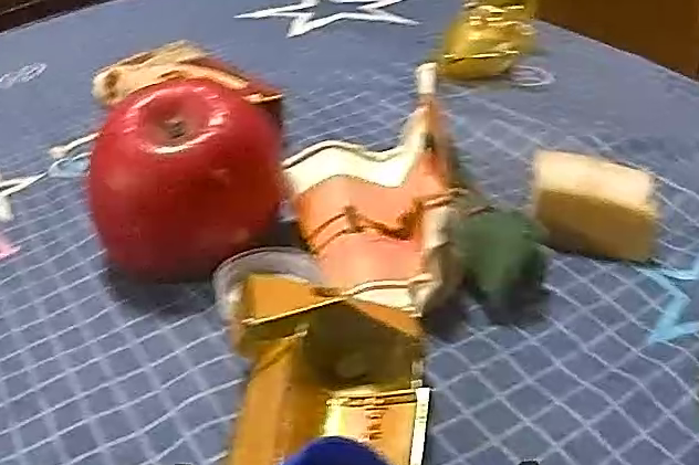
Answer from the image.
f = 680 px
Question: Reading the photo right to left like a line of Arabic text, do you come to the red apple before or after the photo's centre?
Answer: After.

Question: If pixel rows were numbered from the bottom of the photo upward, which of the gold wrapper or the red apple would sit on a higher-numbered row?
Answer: The gold wrapper.

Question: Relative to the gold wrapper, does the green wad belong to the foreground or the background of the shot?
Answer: The foreground.

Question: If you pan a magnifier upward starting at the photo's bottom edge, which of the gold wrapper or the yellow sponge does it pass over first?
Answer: The yellow sponge.

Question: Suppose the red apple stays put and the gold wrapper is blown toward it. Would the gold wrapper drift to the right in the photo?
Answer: No.

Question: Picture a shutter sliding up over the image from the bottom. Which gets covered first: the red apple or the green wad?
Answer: The green wad.

